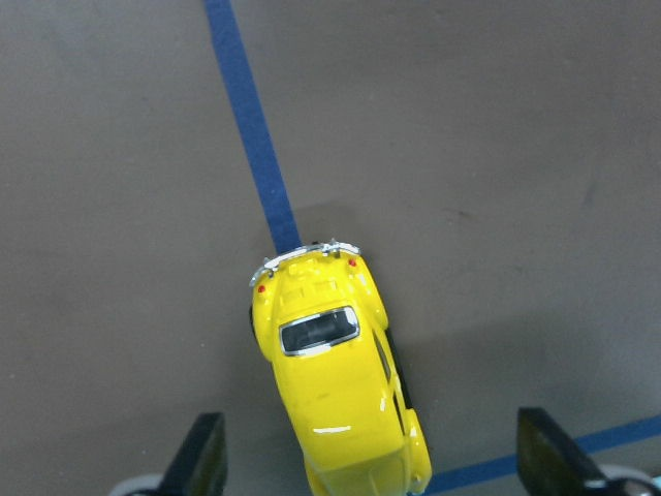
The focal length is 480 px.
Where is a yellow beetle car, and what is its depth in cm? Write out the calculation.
Pixel: (317, 312)
Endpoints: (281, 397), (394, 359)
Size in the image = sqrt((394 - 281)**2 + (397 - 359)**2) = 119 px
Actual size ~ 4.1 cm
Distance from the camera = focal length * actual size / size in the image = 480 * 4.1 / 119 = 16.5 cm
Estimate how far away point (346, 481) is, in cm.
15.7
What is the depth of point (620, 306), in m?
0.19
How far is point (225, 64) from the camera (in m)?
0.17
